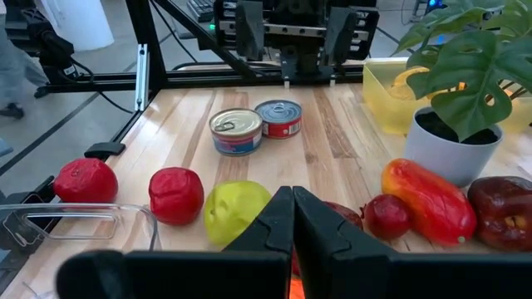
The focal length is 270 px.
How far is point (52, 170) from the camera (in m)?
1.809
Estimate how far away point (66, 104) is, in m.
2.615
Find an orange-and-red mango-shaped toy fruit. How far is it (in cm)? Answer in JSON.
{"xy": [444, 218], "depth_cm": 27.0}
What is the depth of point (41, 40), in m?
0.583
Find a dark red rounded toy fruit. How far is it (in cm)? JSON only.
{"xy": [86, 183], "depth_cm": 31.7}
